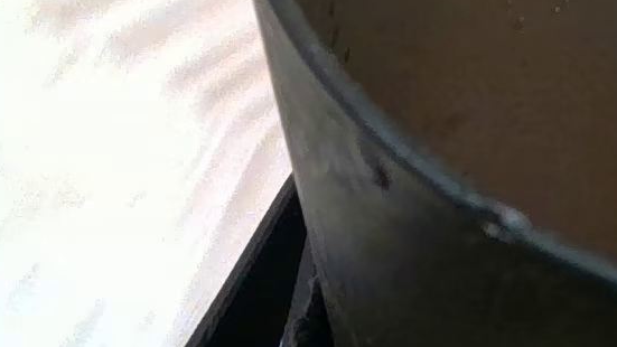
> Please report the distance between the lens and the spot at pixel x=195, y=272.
Somewhere near 7.4 inches.
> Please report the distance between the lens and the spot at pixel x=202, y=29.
The camera is 9.6 inches from the spot at pixel x=202, y=29.
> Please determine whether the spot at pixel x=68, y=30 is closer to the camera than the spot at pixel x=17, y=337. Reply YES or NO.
NO
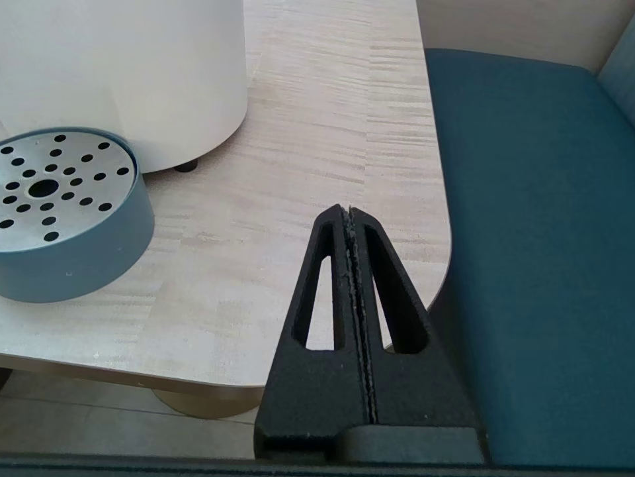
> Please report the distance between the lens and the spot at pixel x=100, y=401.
Somewhere near 38.2 inches.
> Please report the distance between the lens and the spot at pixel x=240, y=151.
The camera is 14.6 inches from the spot at pixel x=240, y=151.
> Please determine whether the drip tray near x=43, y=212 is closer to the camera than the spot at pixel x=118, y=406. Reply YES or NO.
YES
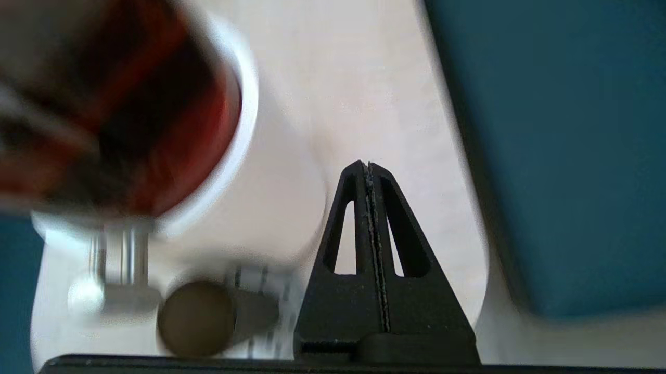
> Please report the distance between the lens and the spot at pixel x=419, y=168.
Somewhere near 16.9 inches.
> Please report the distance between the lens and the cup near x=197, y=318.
The camera is 10.3 inches from the cup near x=197, y=318.
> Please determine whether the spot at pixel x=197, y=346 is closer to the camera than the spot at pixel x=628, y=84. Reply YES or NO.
YES
